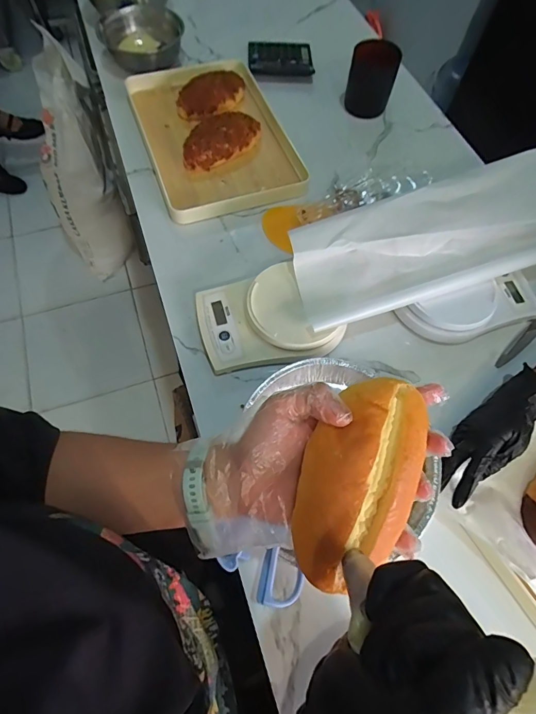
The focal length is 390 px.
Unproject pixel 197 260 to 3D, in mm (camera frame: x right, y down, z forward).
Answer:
(-102, -140, 568)

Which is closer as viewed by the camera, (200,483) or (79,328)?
(200,483)

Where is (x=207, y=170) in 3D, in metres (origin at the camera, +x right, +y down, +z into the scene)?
(-0.096, -0.299, 0.630)

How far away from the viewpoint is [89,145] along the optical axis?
108.7 centimetres

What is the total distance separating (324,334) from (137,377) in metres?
1.002

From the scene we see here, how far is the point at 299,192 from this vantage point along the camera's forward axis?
0.610 metres

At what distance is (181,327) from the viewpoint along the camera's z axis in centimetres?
51.6

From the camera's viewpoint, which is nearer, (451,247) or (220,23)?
(451,247)

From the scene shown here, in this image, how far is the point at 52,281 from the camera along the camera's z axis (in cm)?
144.7

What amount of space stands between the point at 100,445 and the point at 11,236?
1562 millimetres

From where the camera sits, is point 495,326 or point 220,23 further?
point 220,23

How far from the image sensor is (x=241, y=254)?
57.8 centimetres

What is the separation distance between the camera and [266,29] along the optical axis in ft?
3.470

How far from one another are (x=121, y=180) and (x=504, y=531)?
37.30 inches

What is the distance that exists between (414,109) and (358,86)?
0.345 feet

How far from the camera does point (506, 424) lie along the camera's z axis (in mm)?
424

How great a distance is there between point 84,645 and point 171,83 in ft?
2.648

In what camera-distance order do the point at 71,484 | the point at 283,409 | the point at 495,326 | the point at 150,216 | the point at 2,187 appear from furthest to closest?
the point at 2,187
the point at 150,216
the point at 495,326
the point at 71,484
the point at 283,409

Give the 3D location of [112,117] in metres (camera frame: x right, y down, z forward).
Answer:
(-0.269, -0.415, 0.681)

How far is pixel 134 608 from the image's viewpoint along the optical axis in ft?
0.655

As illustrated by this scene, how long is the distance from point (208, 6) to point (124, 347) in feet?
3.165

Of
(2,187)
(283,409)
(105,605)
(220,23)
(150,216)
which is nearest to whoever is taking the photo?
(105,605)

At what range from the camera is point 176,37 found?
0.708 meters
